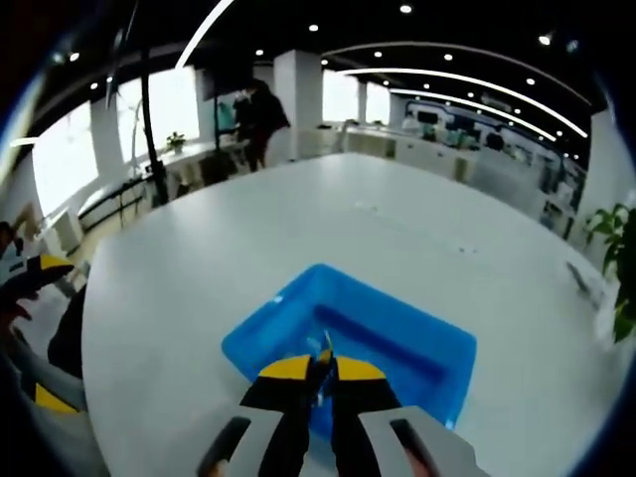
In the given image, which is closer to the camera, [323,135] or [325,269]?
[325,269]

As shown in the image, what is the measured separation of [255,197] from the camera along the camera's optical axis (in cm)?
50.0

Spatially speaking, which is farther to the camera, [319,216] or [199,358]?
[319,216]

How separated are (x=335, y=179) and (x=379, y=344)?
0.53 metres

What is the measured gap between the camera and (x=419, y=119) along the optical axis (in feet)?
12.40

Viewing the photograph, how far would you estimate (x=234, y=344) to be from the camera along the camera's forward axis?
138 millimetres

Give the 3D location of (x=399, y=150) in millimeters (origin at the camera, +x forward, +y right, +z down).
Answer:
(2230, 964, -1249)

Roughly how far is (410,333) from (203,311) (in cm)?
23.1

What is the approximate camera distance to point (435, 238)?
356mm

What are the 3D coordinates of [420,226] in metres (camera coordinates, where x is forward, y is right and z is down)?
(0.390, 0.201, -0.054)

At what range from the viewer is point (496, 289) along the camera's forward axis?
24.3cm

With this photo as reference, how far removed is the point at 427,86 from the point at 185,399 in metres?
6.20

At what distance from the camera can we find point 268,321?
0.17 metres

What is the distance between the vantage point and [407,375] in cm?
16.1

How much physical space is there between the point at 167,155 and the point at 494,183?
11.025 ft

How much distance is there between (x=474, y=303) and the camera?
0.23 m

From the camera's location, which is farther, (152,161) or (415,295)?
(152,161)
